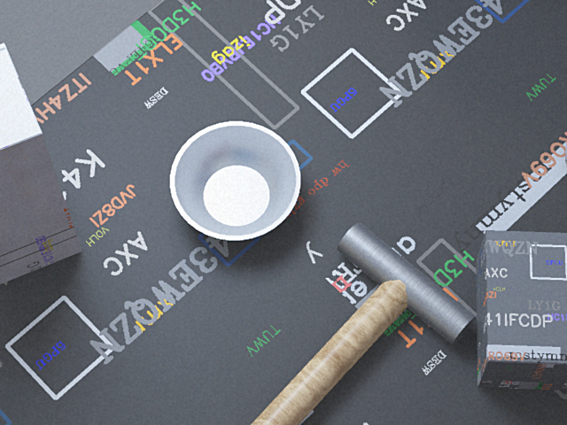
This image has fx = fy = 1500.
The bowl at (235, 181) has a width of 9.5 centimeters.
